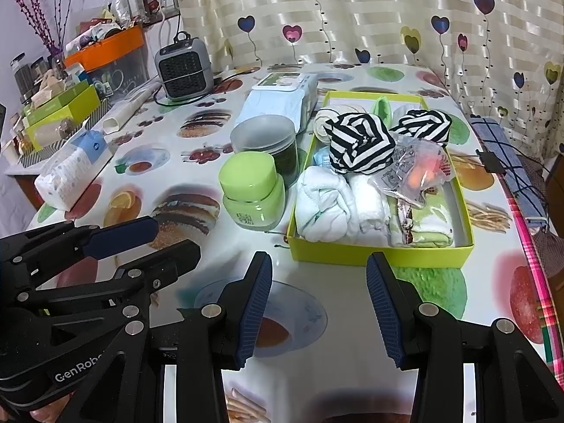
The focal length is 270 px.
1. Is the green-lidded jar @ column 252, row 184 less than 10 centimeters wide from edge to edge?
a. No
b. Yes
b
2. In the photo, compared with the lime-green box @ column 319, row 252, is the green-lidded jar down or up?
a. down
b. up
b
